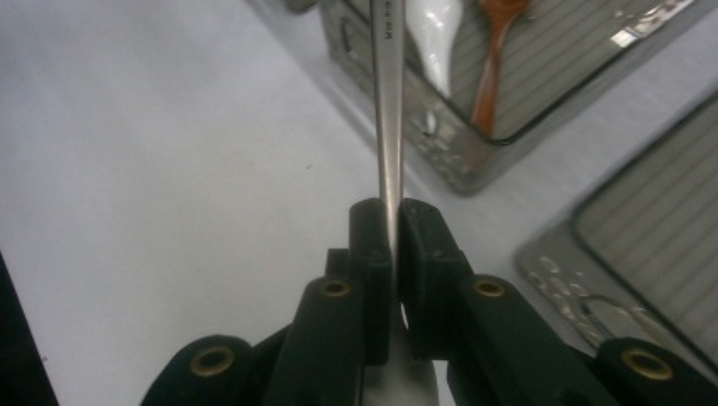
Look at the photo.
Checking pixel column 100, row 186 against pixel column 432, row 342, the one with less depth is pixel column 432, row 342.
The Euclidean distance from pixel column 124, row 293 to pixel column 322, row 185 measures 142 mm.
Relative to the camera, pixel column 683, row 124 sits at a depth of 231 mm.
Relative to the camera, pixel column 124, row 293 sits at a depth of 230 mm.
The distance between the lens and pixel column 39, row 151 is 267 mm.
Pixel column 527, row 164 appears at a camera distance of 234 mm.
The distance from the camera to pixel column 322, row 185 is 241 mm.
